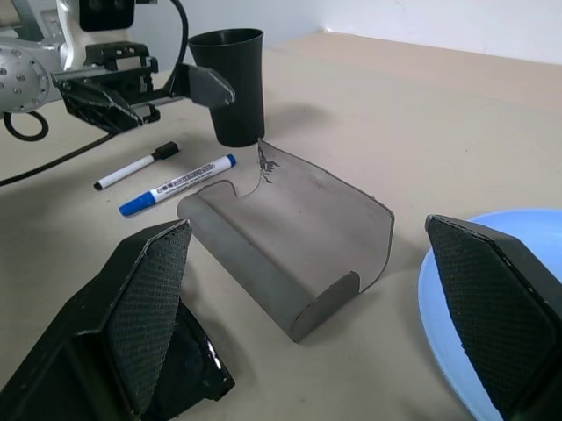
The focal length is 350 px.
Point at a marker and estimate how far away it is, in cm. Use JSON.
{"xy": [182, 183], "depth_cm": 32.4}
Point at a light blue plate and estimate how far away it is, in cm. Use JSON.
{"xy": [537, 227], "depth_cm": 22.7}
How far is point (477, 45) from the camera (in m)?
0.604
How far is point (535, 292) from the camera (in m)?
0.061
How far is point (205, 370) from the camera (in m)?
0.169
